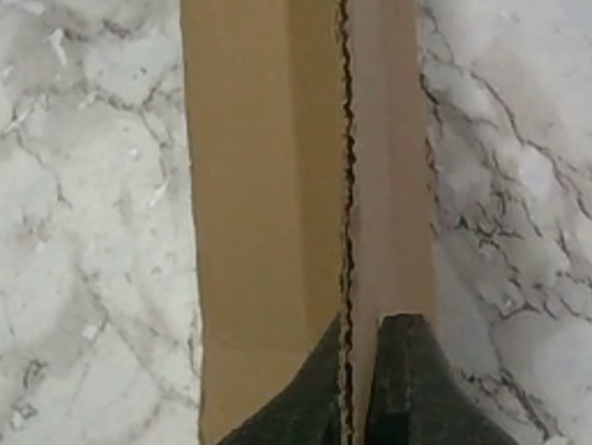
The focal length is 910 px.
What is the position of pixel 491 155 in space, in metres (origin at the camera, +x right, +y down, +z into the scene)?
(0.079, -0.027, 0.359)

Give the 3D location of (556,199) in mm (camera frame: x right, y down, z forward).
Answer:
(103, -9, 349)

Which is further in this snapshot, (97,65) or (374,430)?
(97,65)

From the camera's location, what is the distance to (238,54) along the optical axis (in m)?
0.367

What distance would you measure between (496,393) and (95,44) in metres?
0.231

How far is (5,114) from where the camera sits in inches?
16.54

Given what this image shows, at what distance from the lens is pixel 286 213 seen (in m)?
0.347

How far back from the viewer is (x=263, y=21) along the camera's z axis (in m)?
0.362

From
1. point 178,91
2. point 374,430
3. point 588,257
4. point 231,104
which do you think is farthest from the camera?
point 178,91

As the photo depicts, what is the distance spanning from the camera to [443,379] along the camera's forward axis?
10.9cm

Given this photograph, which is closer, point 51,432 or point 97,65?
point 51,432

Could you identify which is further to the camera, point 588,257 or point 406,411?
point 588,257

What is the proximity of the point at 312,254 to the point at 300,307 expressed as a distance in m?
0.020

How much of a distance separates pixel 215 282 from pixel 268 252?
0.029m

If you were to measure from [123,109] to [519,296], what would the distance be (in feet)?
0.617

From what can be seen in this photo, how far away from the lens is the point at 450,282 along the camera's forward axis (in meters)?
0.354

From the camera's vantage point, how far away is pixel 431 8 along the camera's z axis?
37.8 centimetres

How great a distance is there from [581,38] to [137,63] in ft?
0.629

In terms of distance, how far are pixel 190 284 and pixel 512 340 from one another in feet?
0.437

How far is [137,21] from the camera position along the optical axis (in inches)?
16.26

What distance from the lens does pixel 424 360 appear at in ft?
0.382

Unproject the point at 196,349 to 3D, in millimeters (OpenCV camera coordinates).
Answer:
(-39, 51, 376)

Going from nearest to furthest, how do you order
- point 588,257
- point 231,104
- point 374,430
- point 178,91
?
point 374,430 < point 588,257 < point 231,104 < point 178,91
